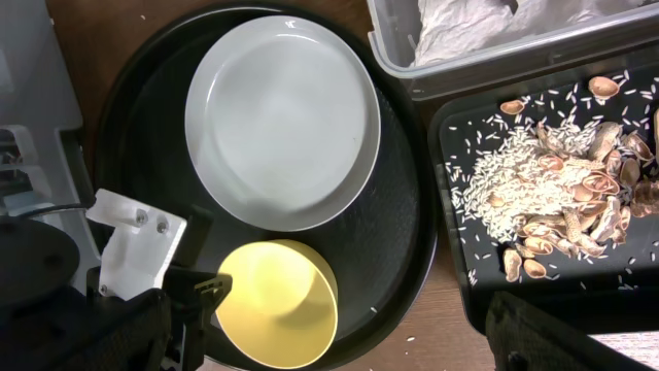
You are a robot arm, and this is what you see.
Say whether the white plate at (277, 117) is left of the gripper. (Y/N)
Y
